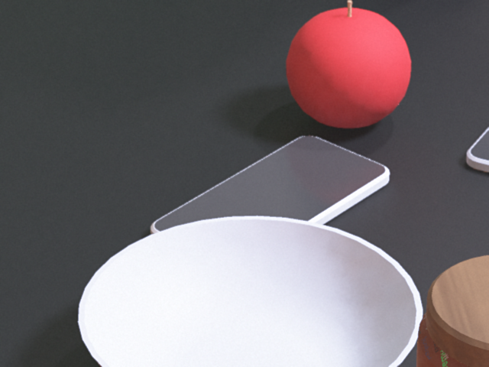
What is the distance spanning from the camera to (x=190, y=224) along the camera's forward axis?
1031 millimetres

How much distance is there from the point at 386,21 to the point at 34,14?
0.956ft

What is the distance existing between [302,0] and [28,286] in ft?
1.31

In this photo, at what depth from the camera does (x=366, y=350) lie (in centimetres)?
98.0

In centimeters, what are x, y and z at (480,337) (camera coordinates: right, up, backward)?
(9.8, -6.4, -78.6)

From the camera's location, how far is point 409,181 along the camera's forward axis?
45.24 inches

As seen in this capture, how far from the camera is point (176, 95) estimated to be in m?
1.25

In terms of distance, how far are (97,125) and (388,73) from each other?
0.627ft

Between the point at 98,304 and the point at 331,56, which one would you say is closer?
the point at 98,304

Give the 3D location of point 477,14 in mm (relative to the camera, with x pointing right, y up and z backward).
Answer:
(165, 120, -1344)

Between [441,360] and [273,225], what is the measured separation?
9.73 inches

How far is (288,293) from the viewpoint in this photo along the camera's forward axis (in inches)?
40.39

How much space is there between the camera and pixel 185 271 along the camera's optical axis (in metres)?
1.03

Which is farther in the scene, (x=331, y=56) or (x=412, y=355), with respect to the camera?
(x=331, y=56)

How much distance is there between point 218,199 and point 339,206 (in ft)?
0.24

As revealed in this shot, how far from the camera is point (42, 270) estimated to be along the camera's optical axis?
3.512 ft

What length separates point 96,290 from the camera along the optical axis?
0.98 metres

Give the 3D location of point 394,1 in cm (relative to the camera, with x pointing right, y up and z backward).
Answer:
(10.8, 13.1, -136.4)

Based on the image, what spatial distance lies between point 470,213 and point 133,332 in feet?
0.78

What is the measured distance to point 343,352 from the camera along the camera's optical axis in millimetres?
990
